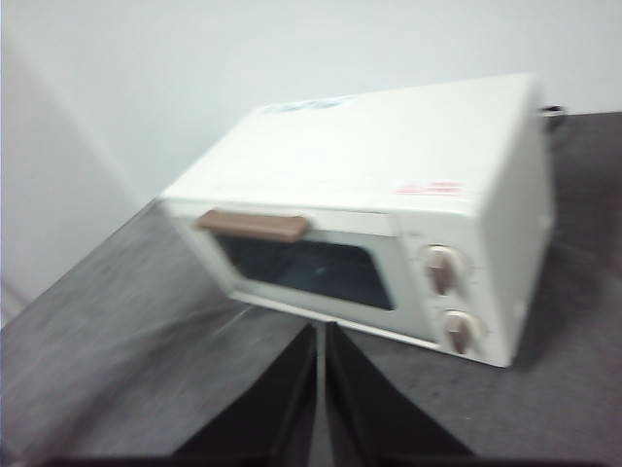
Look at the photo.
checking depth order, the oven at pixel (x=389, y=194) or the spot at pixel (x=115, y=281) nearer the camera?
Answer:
The oven at pixel (x=389, y=194).
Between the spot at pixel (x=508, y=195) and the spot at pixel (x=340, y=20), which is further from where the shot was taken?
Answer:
The spot at pixel (x=340, y=20).
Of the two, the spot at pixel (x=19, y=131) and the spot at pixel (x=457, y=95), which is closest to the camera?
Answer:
The spot at pixel (x=457, y=95).
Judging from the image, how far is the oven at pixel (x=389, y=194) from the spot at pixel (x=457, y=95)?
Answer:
About 148 mm.
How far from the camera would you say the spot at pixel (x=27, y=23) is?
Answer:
About 1017 mm.
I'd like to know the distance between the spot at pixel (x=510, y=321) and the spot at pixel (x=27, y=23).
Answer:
About 1200 mm.
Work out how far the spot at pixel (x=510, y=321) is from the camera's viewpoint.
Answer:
About 369 mm.
